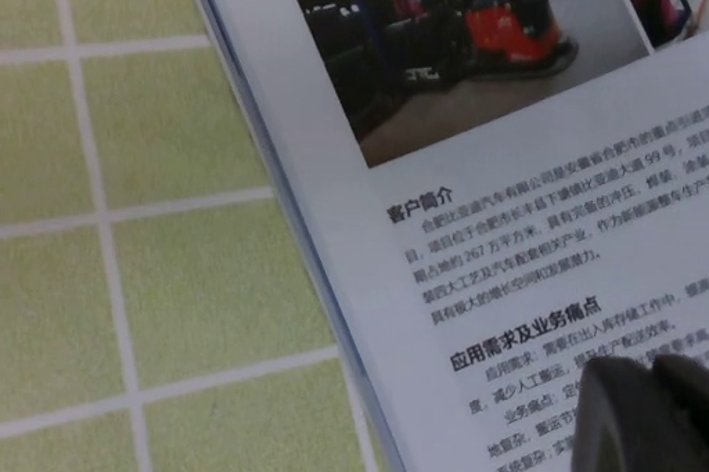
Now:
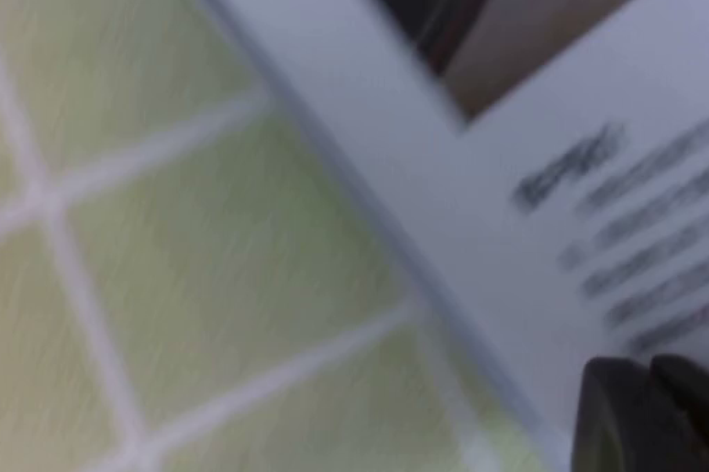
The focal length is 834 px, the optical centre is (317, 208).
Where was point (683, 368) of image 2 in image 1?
on the gripper
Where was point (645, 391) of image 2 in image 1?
on the gripper
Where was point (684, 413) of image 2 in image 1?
on the gripper
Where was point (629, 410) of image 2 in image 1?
on the gripper
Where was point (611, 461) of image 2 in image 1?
on the gripper
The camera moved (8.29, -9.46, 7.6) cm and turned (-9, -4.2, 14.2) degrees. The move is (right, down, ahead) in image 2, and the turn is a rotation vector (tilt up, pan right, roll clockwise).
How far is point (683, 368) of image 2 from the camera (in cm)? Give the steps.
Match in image 1: it moves with the camera, so can't triangulate
Depth by eye ≈ 10.6 cm
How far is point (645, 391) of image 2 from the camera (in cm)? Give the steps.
Match in image 1: it moves with the camera, so can't triangulate
Depth by eye ≈ 9.8 cm
